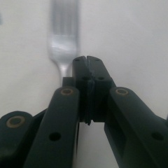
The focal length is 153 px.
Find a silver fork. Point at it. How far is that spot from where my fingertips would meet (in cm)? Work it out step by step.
Where the fingertips would meet: at (82, 77), depth ≈ 10.8 cm
Silver fork: at (64, 38), depth ≈ 12.1 cm
Ahead = object depth − fingertip depth = 12.1 − 10.8 = 1.3 cm
Right of the fingertips ≈ -1.3 cm
Down from the fingertips ≈ -3.1 cm
Total distance = √(ahead² + right² + down²) = √(1.3² + (-1.3)² + (-3.1)²) = 3.6 cm
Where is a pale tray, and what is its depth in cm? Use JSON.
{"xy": [151, 42], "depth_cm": 13.4}
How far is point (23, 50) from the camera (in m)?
0.116
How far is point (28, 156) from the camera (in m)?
0.047
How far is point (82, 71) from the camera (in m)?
0.096
